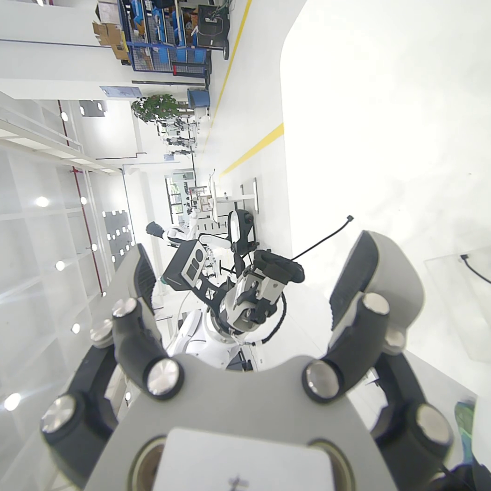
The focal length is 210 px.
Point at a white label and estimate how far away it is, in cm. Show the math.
Position in the image: (199, 461)
Edge pixels: (161, 460), (329, 460)
Apparent span = 329 - 161 = 168 px
Real span: about 3.5 cm
Distance from the camera = focal length * real span / apparent span = 210 * 3.5 / 168 = 4.4 cm
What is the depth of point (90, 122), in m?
5.94
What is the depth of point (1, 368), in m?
3.40
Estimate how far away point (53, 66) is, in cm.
398.6
